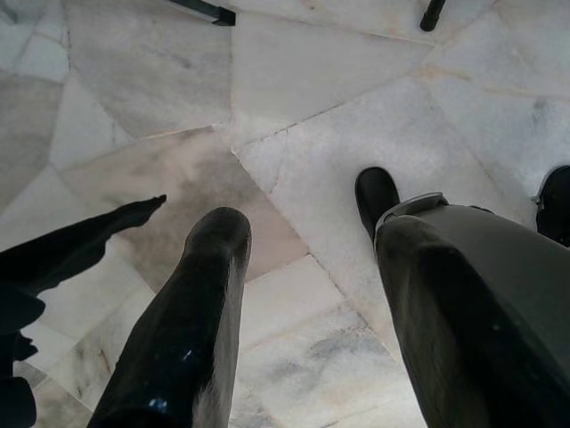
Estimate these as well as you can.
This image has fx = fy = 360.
Can you estimate how far the spot at pixel <472, 149> is from the spot at pixel <55, 72> in millimeters? Digits only.
756
How far is the spot at pixel <472, 149> from me, looking through this camera in millimeters? Digits only.
596
What is the distance between the camera and the spot at pixel <55, 72> in millimeters? Digits only.
661
Tell me the distance from the viewpoint to the spot at pixel <499, 127>. (in millimeters) Digits only.
586
Give an estimate of the distance between the spot at pixel <227, 53> and the spot at pixel <328, 76>. (in millimeters) Digits only.
175
Depth reading at the spot at pixel <328, 76> in millimeters? Digits only.
601
For this image, is the spot at pixel <267, 330> less than 300 mm away from the camera? Write 1 for yes and 0 for no.
0
